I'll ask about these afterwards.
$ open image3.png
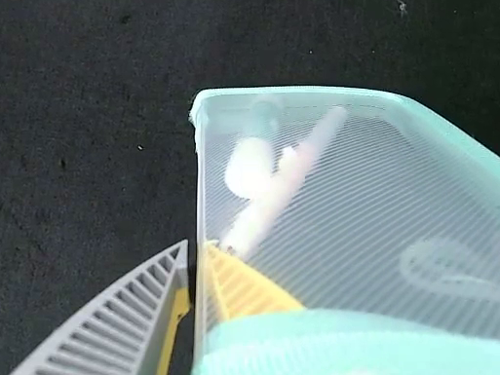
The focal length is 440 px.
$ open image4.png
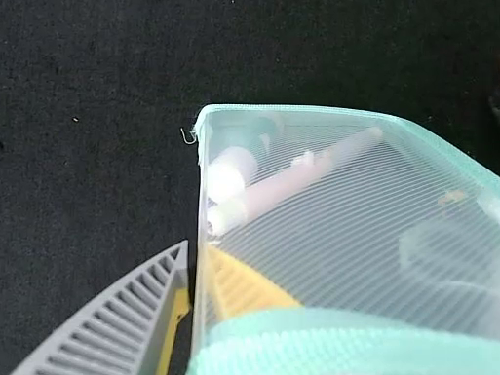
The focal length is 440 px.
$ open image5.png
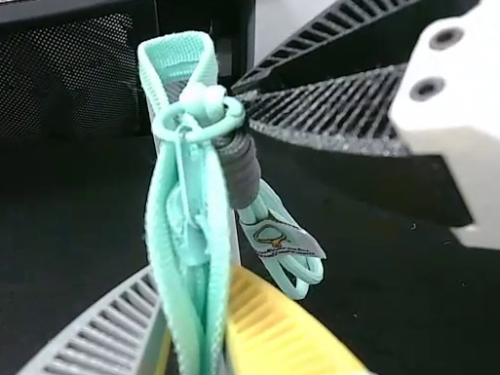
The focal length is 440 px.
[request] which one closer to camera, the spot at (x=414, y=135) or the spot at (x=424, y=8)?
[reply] The spot at (x=414, y=135).
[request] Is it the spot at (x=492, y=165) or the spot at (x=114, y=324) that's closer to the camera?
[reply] The spot at (x=492, y=165).
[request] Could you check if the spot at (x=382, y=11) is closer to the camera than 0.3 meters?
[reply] Yes.
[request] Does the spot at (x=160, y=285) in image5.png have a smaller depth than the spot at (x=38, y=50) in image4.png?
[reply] Yes.
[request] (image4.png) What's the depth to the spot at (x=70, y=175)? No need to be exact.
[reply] 0.24 meters.
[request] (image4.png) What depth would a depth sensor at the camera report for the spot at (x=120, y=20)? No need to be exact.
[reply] 0.23 meters.
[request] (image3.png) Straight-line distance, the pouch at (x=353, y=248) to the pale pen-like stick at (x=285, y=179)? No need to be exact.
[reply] 0.04 meters.
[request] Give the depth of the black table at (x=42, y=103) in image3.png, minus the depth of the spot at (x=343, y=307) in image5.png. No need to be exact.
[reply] -0.09 meters.
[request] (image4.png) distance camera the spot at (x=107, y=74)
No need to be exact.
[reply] 0.23 meters.
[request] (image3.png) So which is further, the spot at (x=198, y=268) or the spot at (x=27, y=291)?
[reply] The spot at (x=27, y=291).
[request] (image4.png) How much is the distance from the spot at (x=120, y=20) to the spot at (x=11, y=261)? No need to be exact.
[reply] 0.15 meters.
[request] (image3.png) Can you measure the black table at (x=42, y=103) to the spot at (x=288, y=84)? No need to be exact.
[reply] 0.13 meters.
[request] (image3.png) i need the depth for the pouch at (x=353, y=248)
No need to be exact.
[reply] 0.19 meters.
